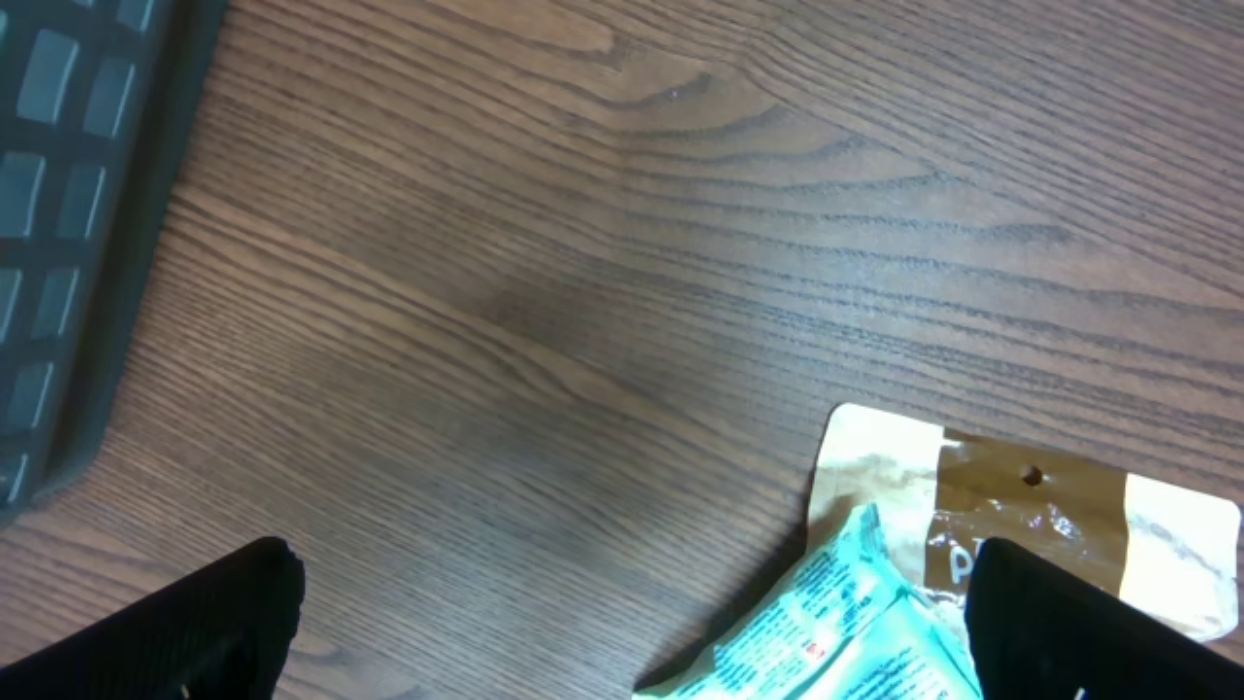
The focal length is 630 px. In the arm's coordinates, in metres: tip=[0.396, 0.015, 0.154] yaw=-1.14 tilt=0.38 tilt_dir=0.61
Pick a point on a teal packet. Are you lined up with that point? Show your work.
Teal packet: at (844, 638)
Where the gripper would land: (648, 402)
Gap right in the image ≈ 0.071 m
Gap up in the image ≈ -0.077 m
Image right, in the arm's axes = (cos(yaw), sin(yaw)) = (cos(-1.14), sin(-1.14)) = (0.418, -0.909)
Image up, in the arm's axes = (-sin(yaw), cos(yaw)) = (0.909, 0.418)
Move = gap right × image right + gap up × image up = 0.071 × (0.418, -0.909) + (-0.077) × (0.909, 0.418) = (-0.040, -0.097) m
Goal = tip + move = (0.396, 0.015) + (-0.040, -0.097) = (0.356, -0.082) m
Length of the move = √((-0.040)² + (-0.097)²) = 0.105 m
Lined up (within 0.02 m)? 0.105 ≥ 0.02, so no
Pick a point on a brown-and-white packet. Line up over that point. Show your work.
Brown-and-white packet: at (1138, 533)
Where the gripper would land: (648, 402)
Gap right in the image ≈ 0.186 m
Gap up in the image ≈ -0.045 m
Image right, in the arm's axes = (cos(yaw), sin(yaw)) = (cos(-1.14), sin(-1.14)) = (0.418, -0.909)
Image up, in the arm's axes = (-sin(yaw), cos(yaw)) = (0.909, 0.418)
Move = gap right × image right + gap up × image up = 0.186 × (0.418, -0.909) + (-0.045) × (0.909, 0.418) = (0.037, -0.188) m
Goal = tip + move = (0.396, 0.015) + (0.037, -0.188) = (0.433, -0.173) m
Length of the move = √(0.037² + (-0.188)²) = 0.192 m
Lined up before moving (within 0.02 m)? 0.192 ≥ 0.02, so no
